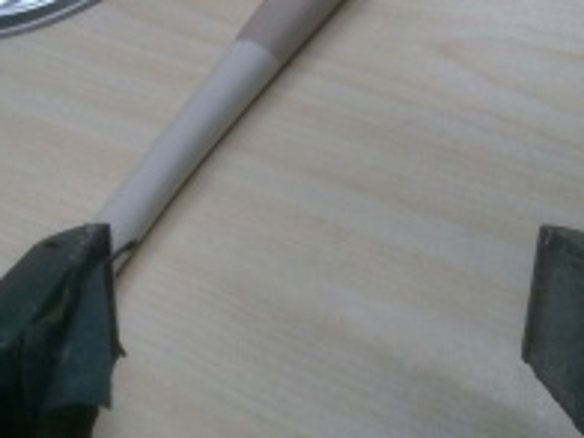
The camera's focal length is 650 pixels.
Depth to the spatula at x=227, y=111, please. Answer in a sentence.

In this image, the depth of the spatula at x=227, y=111 is roughly 18.2 centimetres.

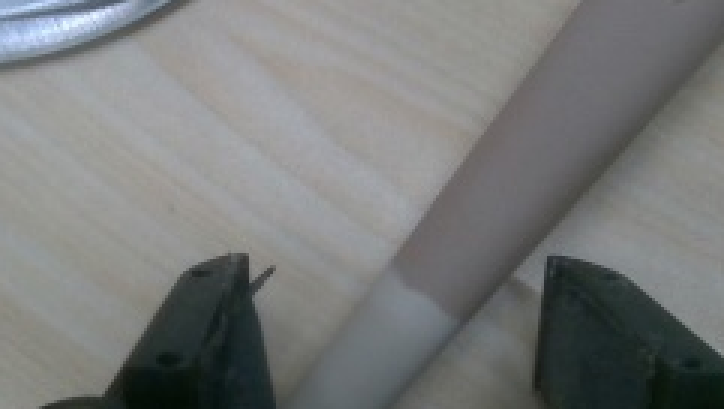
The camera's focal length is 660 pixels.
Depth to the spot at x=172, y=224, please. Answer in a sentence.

In this image, the depth of the spot at x=172, y=224 is roughly 12.1 centimetres.

